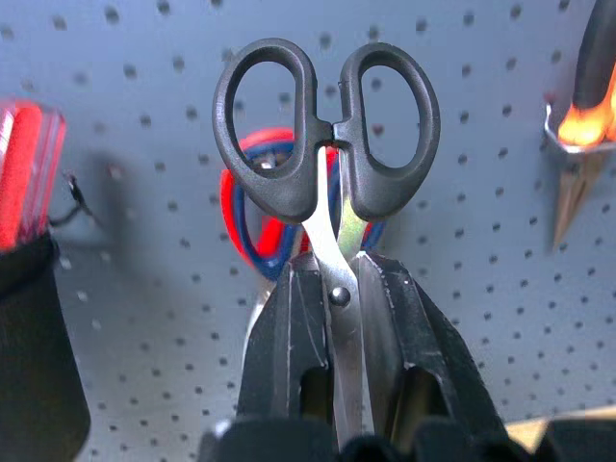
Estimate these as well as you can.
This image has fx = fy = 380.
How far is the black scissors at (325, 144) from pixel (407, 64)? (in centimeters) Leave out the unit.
3.3
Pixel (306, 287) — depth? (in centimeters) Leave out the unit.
8.1
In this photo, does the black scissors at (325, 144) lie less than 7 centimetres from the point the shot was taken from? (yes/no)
No
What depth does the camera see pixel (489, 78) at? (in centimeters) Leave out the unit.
19.8
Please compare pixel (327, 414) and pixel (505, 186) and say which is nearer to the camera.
pixel (327, 414)
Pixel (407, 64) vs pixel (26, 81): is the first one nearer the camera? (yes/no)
Yes
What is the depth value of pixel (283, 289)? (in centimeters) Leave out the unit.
8.2
